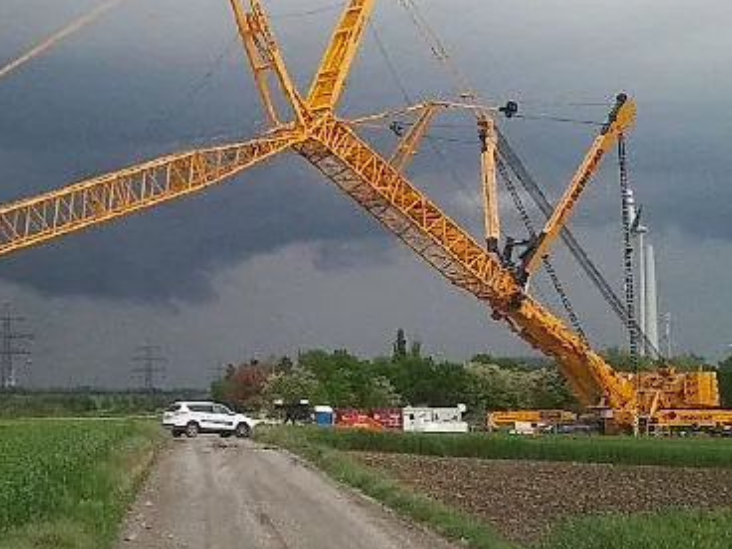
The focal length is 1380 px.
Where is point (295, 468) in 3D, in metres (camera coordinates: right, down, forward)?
(-2.50, 6.82, 48.28)

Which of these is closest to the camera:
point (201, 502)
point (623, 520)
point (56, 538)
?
point (56, 538)

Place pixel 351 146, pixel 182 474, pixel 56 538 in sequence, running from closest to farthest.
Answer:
pixel 56 538
pixel 182 474
pixel 351 146

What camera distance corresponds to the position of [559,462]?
57150mm

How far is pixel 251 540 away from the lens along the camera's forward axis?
24.3 meters

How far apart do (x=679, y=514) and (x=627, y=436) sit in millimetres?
40027

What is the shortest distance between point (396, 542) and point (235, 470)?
20.5 meters

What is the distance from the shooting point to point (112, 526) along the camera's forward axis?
24683 millimetres

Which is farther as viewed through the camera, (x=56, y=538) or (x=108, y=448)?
(x=108, y=448)

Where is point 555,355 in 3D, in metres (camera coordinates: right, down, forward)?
(8.60, 3.68, 63.66)

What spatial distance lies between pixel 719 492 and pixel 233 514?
16.8 metres

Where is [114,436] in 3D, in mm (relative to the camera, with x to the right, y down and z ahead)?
(-9912, 6400, 53631)

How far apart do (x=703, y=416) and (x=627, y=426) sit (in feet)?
15.4

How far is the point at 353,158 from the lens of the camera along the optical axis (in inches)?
1999

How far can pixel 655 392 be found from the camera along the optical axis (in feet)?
227

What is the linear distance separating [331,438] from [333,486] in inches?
1279

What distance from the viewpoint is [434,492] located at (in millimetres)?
36995

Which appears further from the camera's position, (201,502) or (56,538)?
(201,502)

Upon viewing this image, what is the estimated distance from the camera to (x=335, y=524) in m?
28.0

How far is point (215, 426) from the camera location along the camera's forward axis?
7627cm

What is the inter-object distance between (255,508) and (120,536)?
6903mm

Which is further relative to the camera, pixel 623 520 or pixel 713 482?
pixel 713 482

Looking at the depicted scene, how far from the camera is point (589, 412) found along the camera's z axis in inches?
2754
